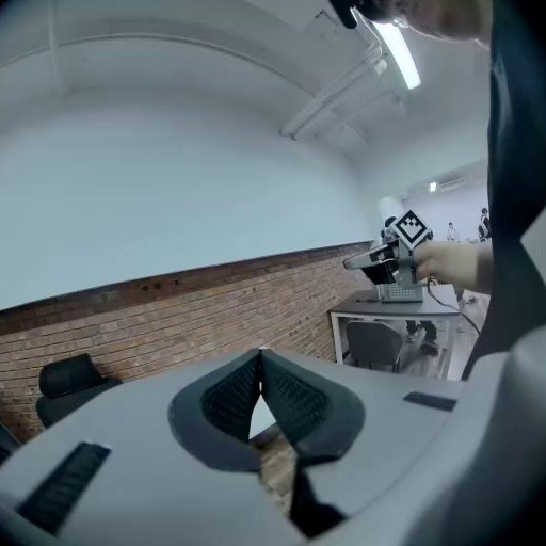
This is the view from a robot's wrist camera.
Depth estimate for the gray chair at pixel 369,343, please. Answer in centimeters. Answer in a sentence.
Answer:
Measured from the camera, the gray chair at pixel 369,343 is 102.2 centimeters away.
